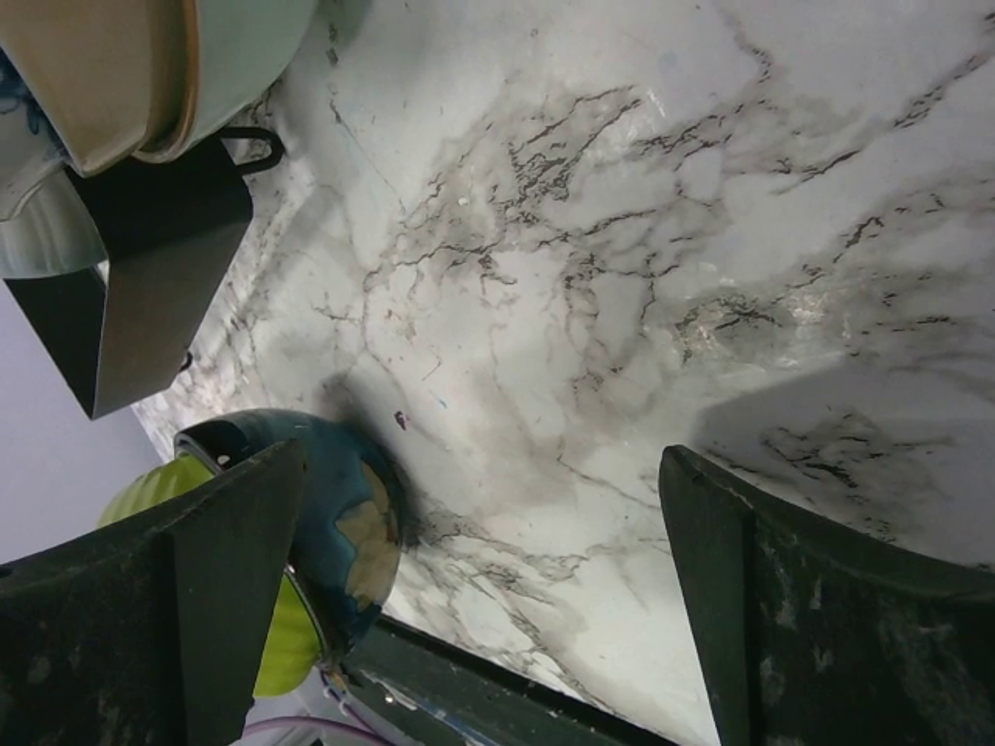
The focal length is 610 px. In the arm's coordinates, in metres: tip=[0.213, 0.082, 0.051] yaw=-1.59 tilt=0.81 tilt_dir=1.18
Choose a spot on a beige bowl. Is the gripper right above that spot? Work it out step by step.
Beige bowl: pixel (98, 61)
Going straight down, the gripper lands at: (581, 387)
Offset right in the image ≈ -0.044 m
Offset up in the image ≈ 0.088 m
Image right, in the arm's axes = (cos(yaw), sin(yaw)) = (cos(-1.59), sin(-1.59)) = (-0.019, -1.000)
Image up, in the arm's axes = (-sin(yaw), cos(yaw)) = (1.000, -0.019)
Move = offset right · image right + offset up · image up = -0.044 · (-0.019, -1.000) + 0.088 · (1.000, -0.019) = (0.089, 0.042) m
New position = tip + move = (0.213, 0.082) + (0.089, 0.042) = (0.302, 0.124) m
Distance to move = √(0.089² + 0.042²) = 0.098 m
Lined up (within 0.02 m)? 0.098 ≥ 0.02, so no
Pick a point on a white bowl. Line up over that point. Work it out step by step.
White bowl: pixel (240, 42)
Going straight down, the gripper lands at: (581, 387)
Offset right in the image ≈ -0.049 m
Offset up in the image ≈ 0.088 m
Image right, in the arm's axes = (cos(yaw), sin(yaw)) = (cos(-1.59), sin(-1.59)) = (-0.019, -1.000)
Image up, in the arm's axes = (-sin(yaw), cos(yaw)) = (1.000, -0.019)
Move = offset right · image right + offset up · image up = -0.049 · (-0.019, -1.000) + 0.088 · (1.000, -0.019) = (0.089, 0.047) m
New position = tip + move = (0.213, 0.082) + (0.089, 0.047) = (0.302, 0.129) m
Distance to move = √(0.089² + 0.047²) = 0.101 m
Lined up before the move (within 0.02 m)? 0.101 ≥ 0.02, so no
